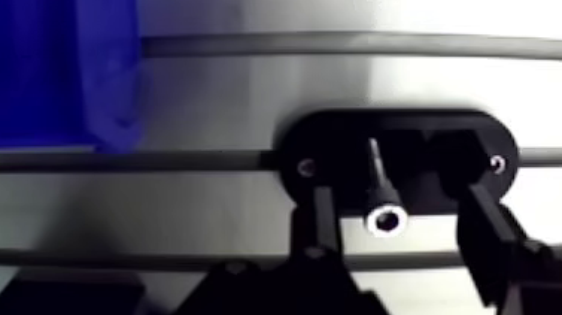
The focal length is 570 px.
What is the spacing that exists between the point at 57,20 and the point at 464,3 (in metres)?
0.172

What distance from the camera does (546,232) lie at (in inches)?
10.08

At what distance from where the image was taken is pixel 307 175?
0.238m

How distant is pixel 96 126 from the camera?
172mm

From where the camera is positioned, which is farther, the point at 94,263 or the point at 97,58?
the point at 94,263

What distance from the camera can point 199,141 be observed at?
245 mm

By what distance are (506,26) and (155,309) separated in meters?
0.210

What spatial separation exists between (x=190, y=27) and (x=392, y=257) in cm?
14.0

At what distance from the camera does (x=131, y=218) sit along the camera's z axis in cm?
25.7

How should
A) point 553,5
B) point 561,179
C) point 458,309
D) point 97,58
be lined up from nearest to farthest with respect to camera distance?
point 97,58
point 553,5
point 561,179
point 458,309

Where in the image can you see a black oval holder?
[485, 147]

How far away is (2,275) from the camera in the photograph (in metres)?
0.268

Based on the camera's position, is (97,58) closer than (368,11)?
Yes

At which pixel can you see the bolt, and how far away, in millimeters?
(383, 199), 196 millimeters

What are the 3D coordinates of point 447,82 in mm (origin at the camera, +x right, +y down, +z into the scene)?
(71, -32, 236)

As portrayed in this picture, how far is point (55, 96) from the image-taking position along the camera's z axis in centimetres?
22.5

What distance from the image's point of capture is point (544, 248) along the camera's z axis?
0.429ft

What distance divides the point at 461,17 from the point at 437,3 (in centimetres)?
1.2

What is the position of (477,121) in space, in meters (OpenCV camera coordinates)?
(0.082, -0.015, 0.230)
